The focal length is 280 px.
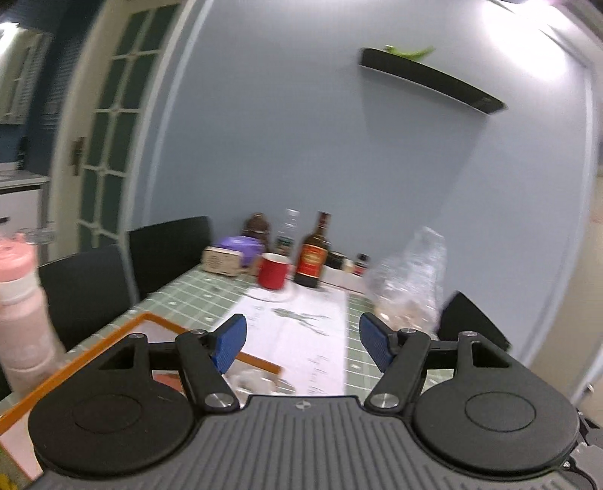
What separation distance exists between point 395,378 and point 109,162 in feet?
5.444

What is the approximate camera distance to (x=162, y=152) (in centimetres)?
104.8

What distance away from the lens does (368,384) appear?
0.515 meters

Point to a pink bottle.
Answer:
(22, 308)

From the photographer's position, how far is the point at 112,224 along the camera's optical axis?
1.287m

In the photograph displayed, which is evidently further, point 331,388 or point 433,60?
point 433,60

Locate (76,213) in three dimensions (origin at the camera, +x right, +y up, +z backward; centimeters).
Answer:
(-144.7, 24.4, -132.2)

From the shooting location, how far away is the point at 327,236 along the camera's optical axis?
106.5cm

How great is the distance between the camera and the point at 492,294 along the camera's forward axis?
41.36 inches

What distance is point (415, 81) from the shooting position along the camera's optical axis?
2.906 feet

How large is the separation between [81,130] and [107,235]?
683mm

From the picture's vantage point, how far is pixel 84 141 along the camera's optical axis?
1197 mm

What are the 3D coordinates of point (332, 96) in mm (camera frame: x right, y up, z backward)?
(101, 588, -939)

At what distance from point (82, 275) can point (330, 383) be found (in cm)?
52.3

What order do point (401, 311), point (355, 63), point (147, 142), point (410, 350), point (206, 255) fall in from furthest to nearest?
point (147, 142) > point (355, 63) > point (206, 255) > point (401, 311) > point (410, 350)

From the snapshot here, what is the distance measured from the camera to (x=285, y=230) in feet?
3.242

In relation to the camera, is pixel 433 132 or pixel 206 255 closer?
pixel 206 255

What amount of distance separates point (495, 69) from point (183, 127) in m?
1.383
